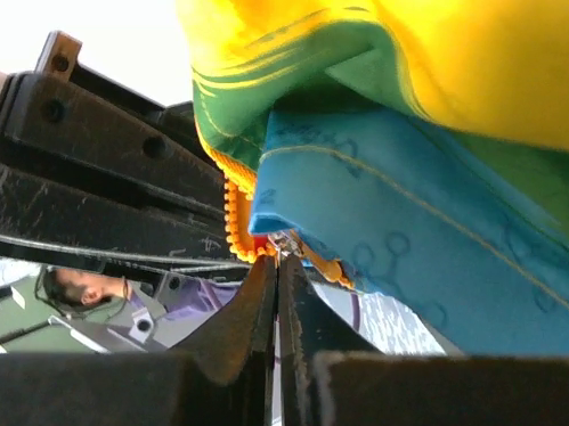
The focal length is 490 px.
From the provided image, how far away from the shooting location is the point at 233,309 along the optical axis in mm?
97

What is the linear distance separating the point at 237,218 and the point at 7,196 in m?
0.070

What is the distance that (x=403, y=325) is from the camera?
17.60 inches

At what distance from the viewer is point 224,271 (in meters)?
0.212

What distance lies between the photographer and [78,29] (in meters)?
0.646

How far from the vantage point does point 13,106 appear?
0.149 metres

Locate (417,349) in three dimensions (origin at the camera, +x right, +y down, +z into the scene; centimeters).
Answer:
(11.5, 11.7, 42.8)

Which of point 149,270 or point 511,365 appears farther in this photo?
point 149,270

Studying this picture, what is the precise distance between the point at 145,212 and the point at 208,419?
0.128m

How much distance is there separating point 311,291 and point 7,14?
26.11 inches

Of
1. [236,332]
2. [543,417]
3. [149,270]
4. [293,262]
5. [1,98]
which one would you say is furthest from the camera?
[149,270]

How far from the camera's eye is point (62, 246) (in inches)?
6.08

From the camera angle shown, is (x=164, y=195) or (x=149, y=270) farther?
(x=149, y=270)

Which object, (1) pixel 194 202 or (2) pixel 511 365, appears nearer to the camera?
(2) pixel 511 365

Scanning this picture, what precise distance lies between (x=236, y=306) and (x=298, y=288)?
0.016 m

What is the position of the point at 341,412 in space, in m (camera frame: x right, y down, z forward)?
(0.004, 0.013, 0.032)

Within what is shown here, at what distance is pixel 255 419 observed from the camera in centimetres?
5.0

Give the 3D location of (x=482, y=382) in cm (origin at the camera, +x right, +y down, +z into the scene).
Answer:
(1.3, 1.1, 3.3)

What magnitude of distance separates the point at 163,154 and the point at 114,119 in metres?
0.019

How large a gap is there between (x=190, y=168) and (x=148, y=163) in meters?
0.014

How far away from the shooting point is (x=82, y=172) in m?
0.157

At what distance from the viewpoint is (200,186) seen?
0.534 ft

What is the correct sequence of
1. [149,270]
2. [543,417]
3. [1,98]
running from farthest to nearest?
[149,270]
[1,98]
[543,417]
